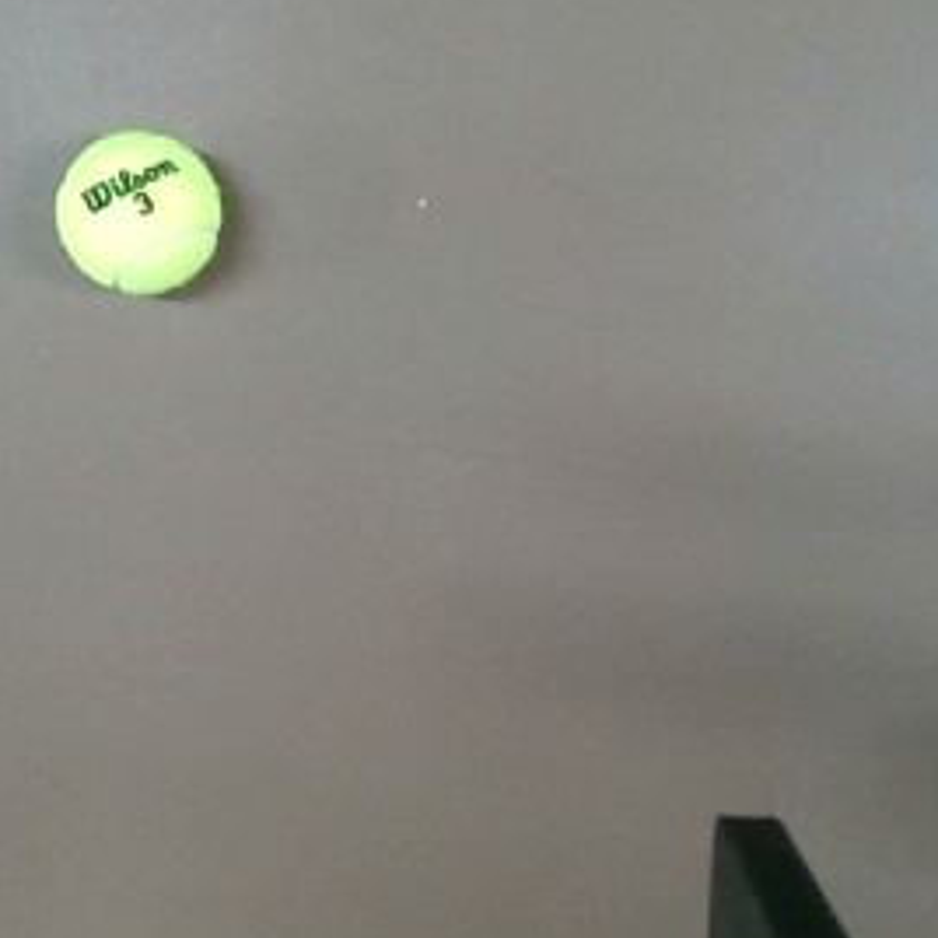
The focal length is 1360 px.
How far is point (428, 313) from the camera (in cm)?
62.2
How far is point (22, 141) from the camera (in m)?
0.61
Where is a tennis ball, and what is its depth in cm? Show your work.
Pixel: (134, 208)
Edges: (57, 211), (222, 211)
Size in the image = 222 - 57 = 165 px
True size: about 6.7 cm
Depth = focal length * true size / size in the image = 1360 * 6.7 / 165 = 55.2 cm
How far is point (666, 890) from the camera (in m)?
0.65
